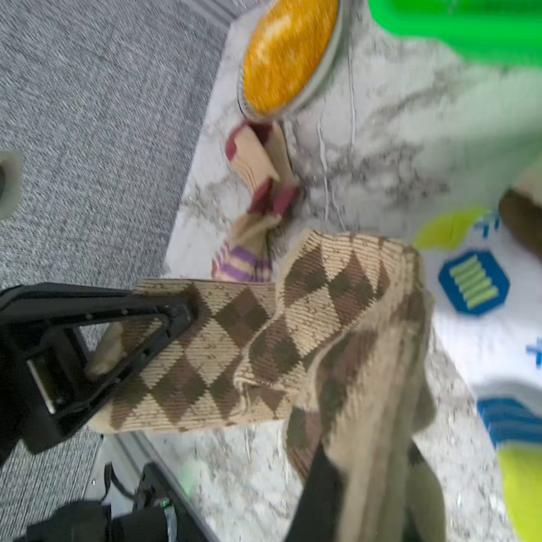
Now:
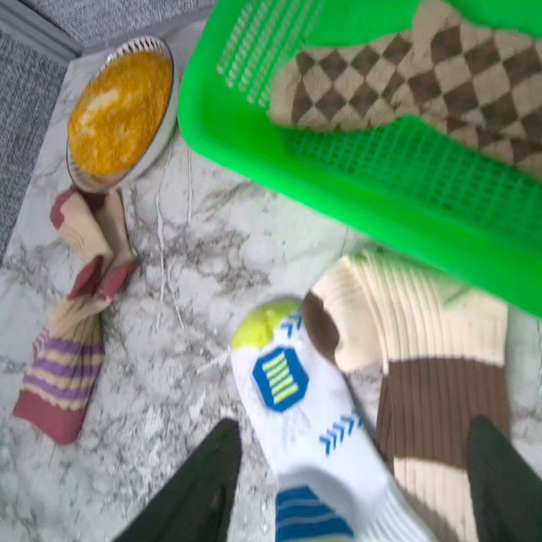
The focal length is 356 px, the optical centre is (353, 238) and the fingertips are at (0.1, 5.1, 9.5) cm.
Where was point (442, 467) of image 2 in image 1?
out of view
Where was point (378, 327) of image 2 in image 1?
out of view
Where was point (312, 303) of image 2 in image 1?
[515, 198]
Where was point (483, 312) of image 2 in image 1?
out of view
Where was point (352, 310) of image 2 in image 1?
out of view
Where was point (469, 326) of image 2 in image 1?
out of view
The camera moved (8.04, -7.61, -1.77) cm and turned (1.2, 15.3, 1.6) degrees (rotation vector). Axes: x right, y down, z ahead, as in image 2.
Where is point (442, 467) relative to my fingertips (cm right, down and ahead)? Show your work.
Same point in image 1: out of view, so can't triangulate
Estimated depth ~ 24.2 cm
Right of the camera ~ 6.1 cm
Down from the camera ~ 14.6 cm
Offset = (right, down, depth) - fingertips = (6.1, 14.6, 24.2) - (0.1, 5.1, 9.5) = (6.0, 9.5, 14.7) cm
Between the fingers? no
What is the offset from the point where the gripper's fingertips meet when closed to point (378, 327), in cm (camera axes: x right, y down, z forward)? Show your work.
Same point in image 1: out of view, so can't triangulate
Estimated depth ~ 27.7 cm
Right of the camera ~ 1.9 cm
Down from the camera ~ 6.5 cm
Offset = (right, down, depth) - fingertips = (1.9, 6.5, 27.7) - (0.1, 5.1, 9.5) = (1.8, 1.4, 18.2) cm
Between the fingers? no
